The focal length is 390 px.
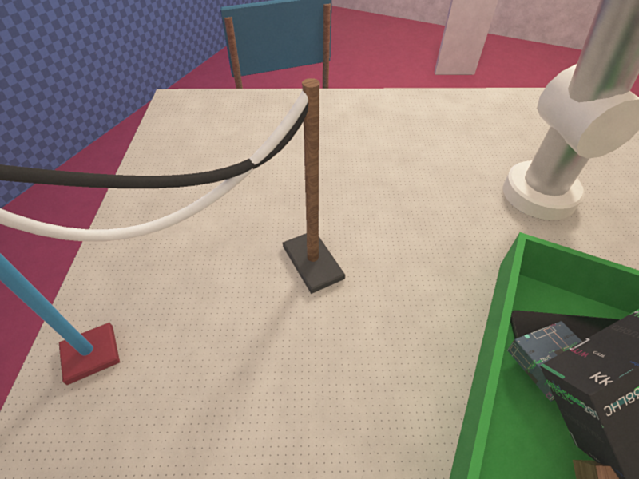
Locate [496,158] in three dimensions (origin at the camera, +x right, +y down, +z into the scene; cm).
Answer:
(34.9, -16.0, 77.1)

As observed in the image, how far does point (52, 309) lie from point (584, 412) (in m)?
0.529

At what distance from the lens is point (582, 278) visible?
0.539 m

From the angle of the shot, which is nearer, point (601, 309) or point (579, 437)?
point (579, 437)

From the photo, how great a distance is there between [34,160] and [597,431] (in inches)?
95.95

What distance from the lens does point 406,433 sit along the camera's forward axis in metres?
0.446

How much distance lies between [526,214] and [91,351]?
0.689m

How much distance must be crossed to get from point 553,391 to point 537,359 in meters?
0.080

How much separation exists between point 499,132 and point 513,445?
626 mm

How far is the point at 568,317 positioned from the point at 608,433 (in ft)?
0.764

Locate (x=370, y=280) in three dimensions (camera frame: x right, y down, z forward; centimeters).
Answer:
(7.5, 6.1, 58.2)

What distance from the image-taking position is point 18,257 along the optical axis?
172.7cm

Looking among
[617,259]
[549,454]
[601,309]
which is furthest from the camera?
[617,259]

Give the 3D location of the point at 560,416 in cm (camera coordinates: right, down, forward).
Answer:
(28.0, 20.6, 45.5)

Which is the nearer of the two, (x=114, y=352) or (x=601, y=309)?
(x=114, y=352)

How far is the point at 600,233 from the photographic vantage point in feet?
2.117

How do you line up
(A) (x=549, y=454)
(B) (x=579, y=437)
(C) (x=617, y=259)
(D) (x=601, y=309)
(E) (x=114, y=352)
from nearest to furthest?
(B) (x=579, y=437)
(A) (x=549, y=454)
(E) (x=114, y=352)
(D) (x=601, y=309)
(C) (x=617, y=259)

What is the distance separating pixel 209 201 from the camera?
16.34 inches

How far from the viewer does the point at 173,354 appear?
506mm

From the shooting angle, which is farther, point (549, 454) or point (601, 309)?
point (601, 309)

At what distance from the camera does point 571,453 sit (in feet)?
1.413

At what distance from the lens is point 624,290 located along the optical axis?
0.523m

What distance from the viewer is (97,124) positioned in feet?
7.431
